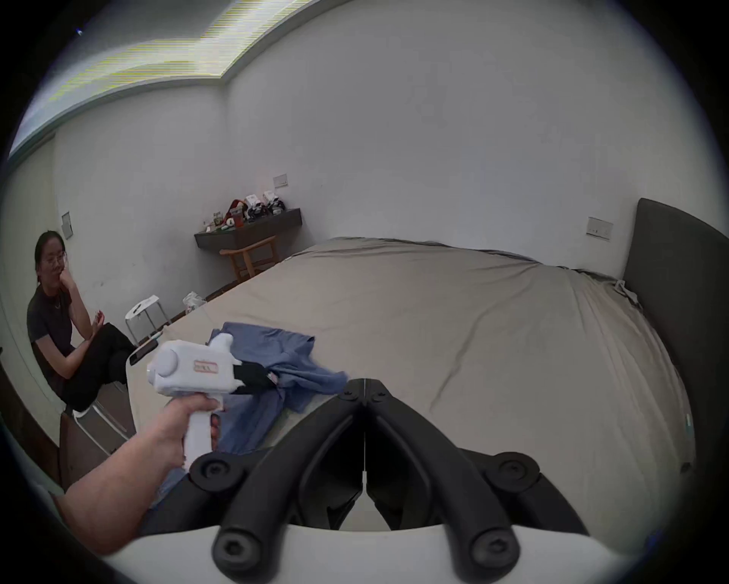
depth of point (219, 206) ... 1776 mm
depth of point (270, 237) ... 1421 mm
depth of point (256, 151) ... 1526 mm
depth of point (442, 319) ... 617 mm
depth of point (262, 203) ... 1531 mm
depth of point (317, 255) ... 1234 mm
